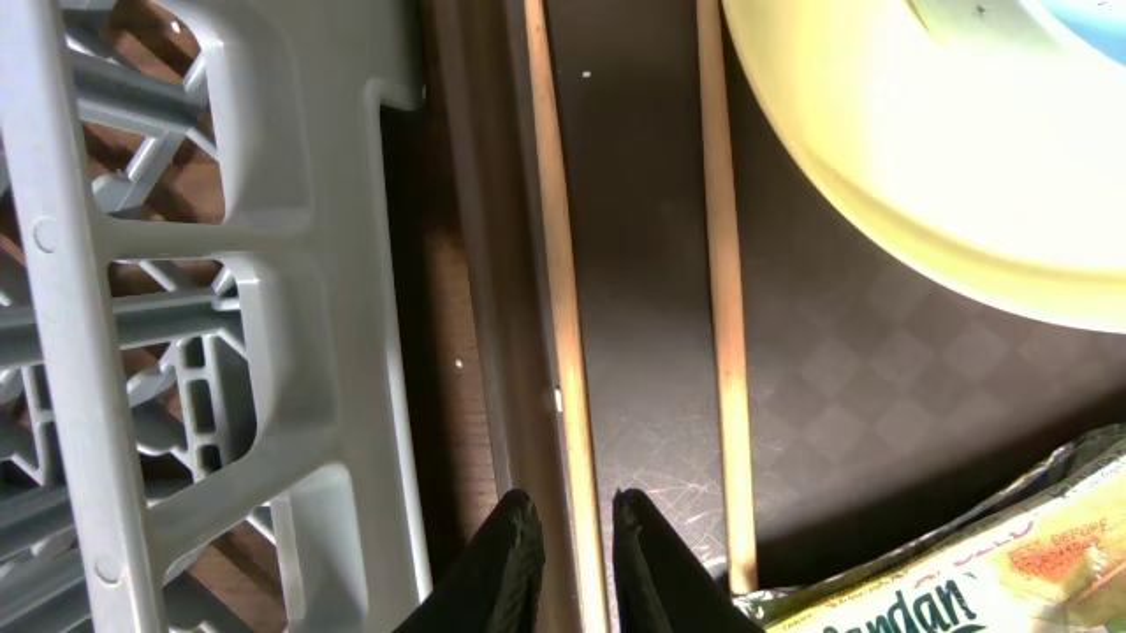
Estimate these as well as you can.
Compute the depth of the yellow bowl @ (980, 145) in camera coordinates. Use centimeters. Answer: approx. 13.2cm
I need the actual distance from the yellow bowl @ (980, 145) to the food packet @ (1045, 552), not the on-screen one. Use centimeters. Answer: approx. 10.1cm
